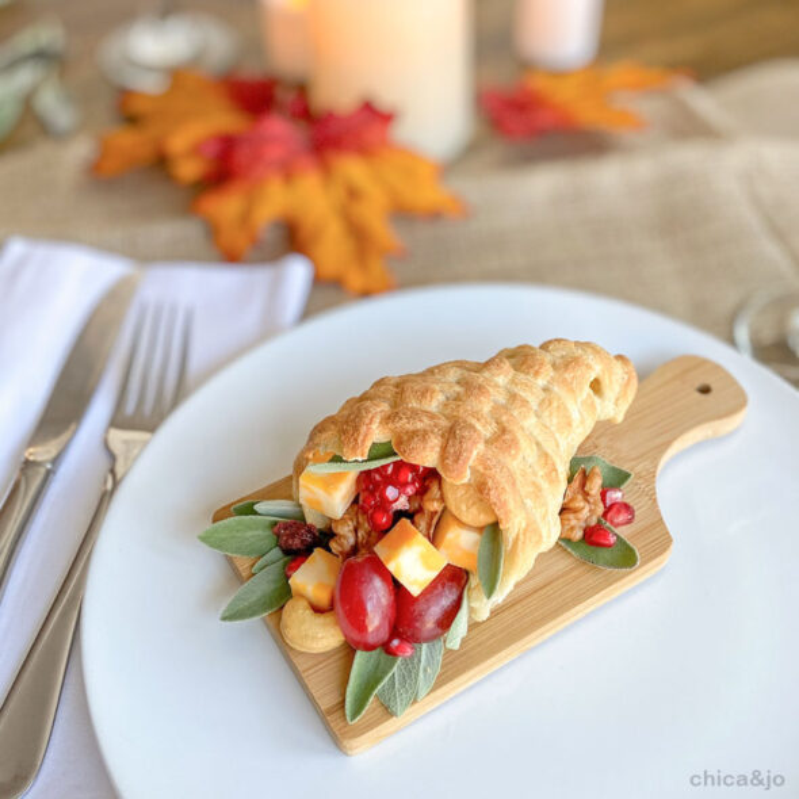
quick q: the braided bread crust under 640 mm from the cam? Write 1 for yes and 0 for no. 1
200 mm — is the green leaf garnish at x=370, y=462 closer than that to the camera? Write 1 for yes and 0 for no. 0
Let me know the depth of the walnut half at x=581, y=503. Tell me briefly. 441 mm or so.
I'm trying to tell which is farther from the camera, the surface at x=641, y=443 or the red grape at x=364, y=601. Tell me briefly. My answer is the surface at x=641, y=443.
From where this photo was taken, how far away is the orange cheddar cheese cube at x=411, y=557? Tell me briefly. About 407 mm from the camera.
